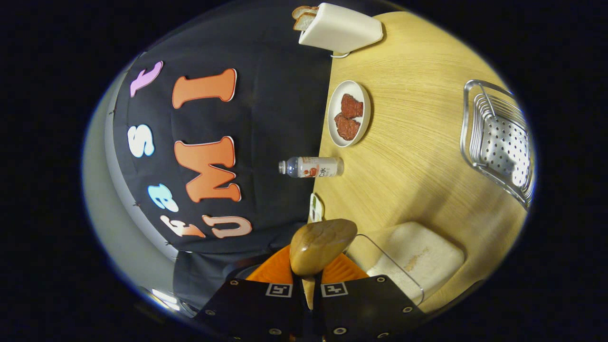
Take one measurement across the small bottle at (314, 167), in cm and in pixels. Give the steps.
Real span ≈ 18.9 cm
Opposite edges: (278, 167), (343, 167)
Span in the image = 343 - 278 = 65 px
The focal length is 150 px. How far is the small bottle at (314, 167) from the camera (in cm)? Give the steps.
Depth = focal length × real span / span in the image = 150 × 18.9 / 65 = 43.6 cm
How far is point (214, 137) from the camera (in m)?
0.540
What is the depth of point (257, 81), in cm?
45.9
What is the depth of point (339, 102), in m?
0.412
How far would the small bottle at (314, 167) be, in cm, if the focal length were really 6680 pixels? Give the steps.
Depth = focal length × real span / span in the image = 6680 × 18.9 / 65 = 1942.3 cm
